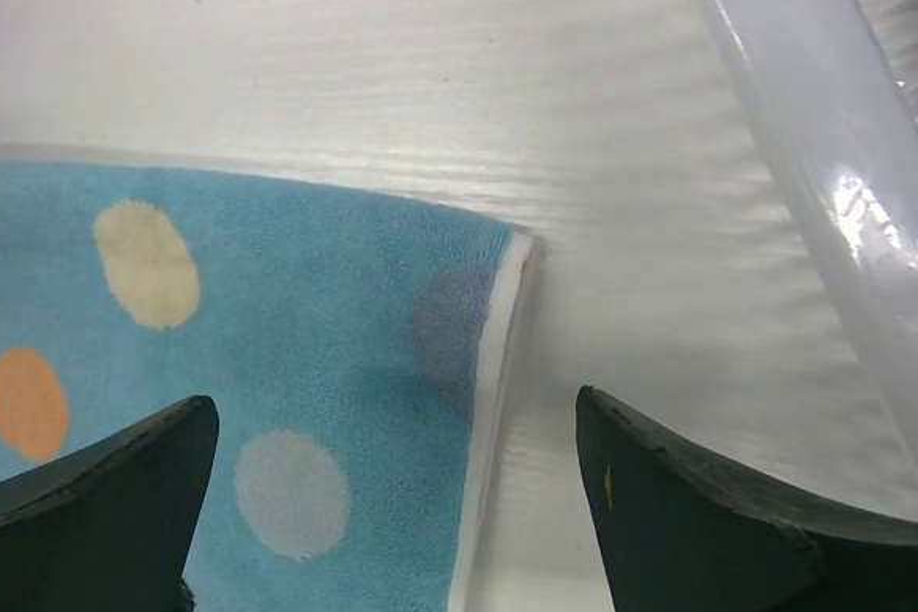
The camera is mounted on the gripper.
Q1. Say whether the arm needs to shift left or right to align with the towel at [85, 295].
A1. Left.

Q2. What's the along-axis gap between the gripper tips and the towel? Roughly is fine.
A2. 8 cm.

